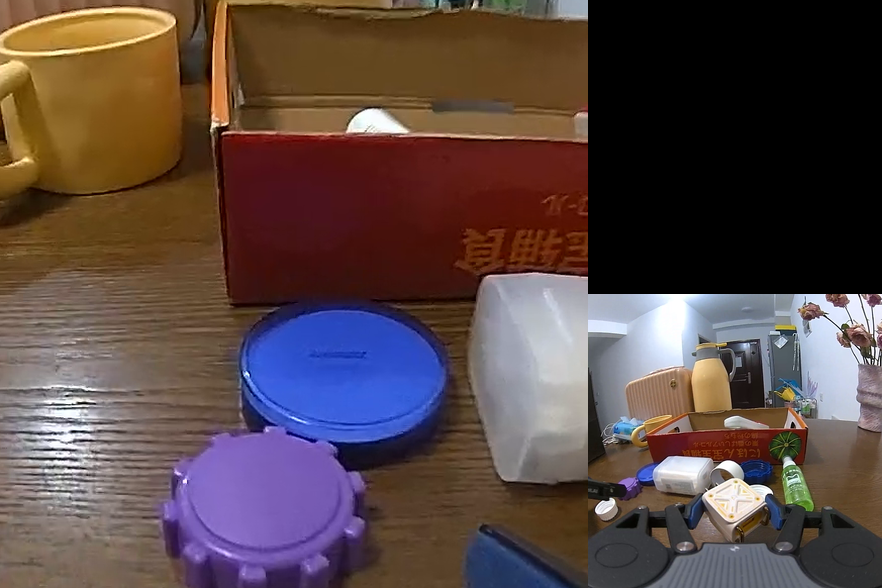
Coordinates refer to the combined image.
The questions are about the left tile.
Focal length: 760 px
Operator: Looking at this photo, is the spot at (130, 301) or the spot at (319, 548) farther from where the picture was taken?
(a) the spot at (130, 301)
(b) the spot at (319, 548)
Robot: a
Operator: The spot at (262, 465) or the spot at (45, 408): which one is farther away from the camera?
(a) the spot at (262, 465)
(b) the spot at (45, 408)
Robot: b
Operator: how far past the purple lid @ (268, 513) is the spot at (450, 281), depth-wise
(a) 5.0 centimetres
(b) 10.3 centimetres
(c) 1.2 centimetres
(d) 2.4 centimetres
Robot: b
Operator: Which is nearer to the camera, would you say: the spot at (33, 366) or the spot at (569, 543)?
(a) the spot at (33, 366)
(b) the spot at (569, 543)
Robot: b
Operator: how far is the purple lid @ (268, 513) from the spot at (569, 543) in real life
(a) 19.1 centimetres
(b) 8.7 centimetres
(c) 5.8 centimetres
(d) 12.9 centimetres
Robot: b
